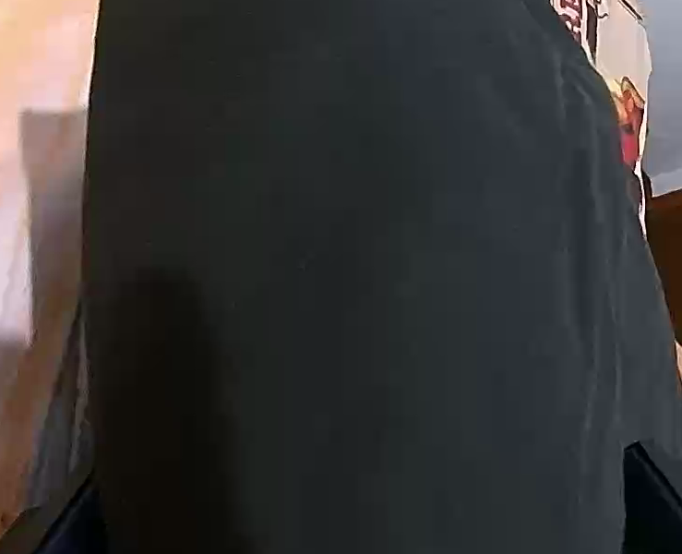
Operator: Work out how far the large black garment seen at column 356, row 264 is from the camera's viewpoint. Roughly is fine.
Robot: 87mm
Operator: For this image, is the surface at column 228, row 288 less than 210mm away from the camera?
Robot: yes
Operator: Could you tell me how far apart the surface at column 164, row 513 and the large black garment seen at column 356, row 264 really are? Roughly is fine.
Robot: 49mm
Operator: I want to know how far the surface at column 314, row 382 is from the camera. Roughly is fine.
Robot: 81mm
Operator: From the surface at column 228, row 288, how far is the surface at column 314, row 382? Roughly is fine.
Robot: 20mm
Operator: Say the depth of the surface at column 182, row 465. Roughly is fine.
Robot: 79mm
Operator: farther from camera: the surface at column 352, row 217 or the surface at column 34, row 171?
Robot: the surface at column 34, row 171
